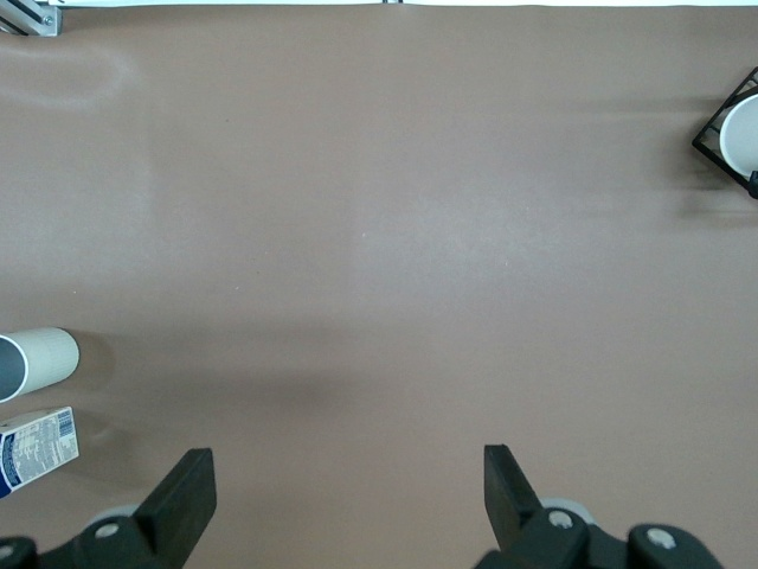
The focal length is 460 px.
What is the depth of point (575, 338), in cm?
60.8
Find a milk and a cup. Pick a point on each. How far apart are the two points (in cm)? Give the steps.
Milk: at (34, 446), depth ≈ 56.2 cm
Cup: at (34, 360), depth ≈ 55.1 cm
Difference in the image plane ≈ 10.8 cm
Depth difference = 56.2 - 55.1 = 1.1 cm
Distance = √(difference in the image plane² + depth difference²) = √(10.8² + 1.1²) = 10.9 cm
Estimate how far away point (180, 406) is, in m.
0.629
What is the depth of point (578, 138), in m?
0.598
